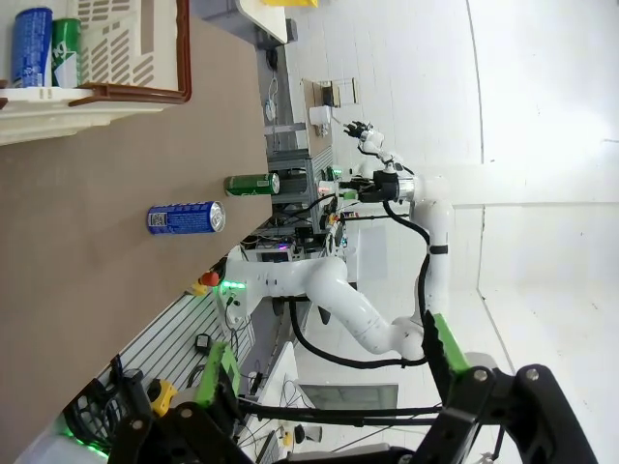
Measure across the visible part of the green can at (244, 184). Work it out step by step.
Physical size: about 13.8 cm
Edges: (224, 185), (278, 183)
Size in the image = sqrt((278 - 224)^2 + (185 - 183)^2) = 54 px
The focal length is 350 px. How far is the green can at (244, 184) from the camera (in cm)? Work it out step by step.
Depth = focal length * physical size / size in the image = 350 * 13.8 / 54 = 89.4 cm
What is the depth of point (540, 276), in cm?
408.2
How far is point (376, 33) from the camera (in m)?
3.730
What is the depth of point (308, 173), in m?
2.620
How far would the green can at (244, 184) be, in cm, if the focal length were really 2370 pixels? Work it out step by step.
Depth = focal length * physical size / size in the image = 2370 * 13.8 / 54 = 605.7 cm
